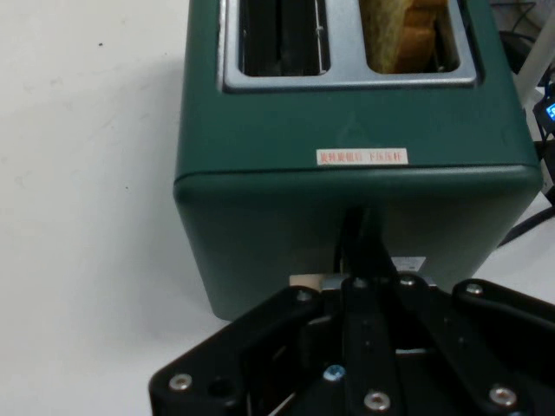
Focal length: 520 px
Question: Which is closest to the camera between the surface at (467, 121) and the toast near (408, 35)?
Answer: surface at (467, 121)

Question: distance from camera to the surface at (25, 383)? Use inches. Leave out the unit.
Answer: 12.1

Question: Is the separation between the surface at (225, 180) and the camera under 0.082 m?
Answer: no

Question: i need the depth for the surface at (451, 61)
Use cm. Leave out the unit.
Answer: 20.4

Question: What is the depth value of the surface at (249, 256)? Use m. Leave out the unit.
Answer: 0.214

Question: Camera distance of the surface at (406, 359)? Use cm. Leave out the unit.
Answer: 12.1

